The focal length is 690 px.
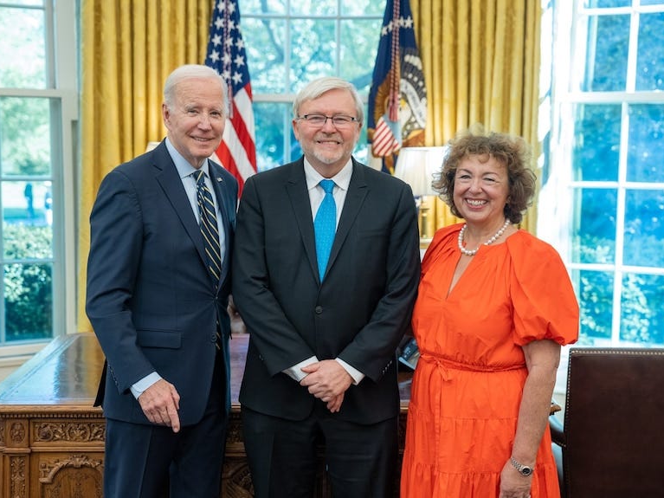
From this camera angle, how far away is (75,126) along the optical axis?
14.0 feet

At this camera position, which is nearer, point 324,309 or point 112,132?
point 324,309

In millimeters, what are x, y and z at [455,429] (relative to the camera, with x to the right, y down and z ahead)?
(320, 466, 1802)

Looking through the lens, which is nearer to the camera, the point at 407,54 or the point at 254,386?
the point at 254,386

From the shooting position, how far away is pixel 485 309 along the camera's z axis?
1.78 meters

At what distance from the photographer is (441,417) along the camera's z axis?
1817 millimetres

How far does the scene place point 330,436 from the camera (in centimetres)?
187

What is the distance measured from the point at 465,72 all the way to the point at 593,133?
2.94 feet

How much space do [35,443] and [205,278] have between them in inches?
31.7

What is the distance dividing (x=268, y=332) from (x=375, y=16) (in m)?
3.34

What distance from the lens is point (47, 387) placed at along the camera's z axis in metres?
2.25

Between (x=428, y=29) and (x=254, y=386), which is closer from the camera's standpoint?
(x=254, y=386)

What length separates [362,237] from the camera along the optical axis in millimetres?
1876

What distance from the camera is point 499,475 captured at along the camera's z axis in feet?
5.90

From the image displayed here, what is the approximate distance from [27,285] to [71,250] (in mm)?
372

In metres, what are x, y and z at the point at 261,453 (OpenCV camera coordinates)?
(-0.19, 0.55, 1.86)

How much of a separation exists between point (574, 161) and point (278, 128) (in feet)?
6.42

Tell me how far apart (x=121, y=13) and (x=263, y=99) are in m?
1.03

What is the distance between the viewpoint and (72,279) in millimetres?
4301

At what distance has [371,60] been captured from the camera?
472cm

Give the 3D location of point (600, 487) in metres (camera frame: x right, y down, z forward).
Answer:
(0.84, 0.75, 2.20)
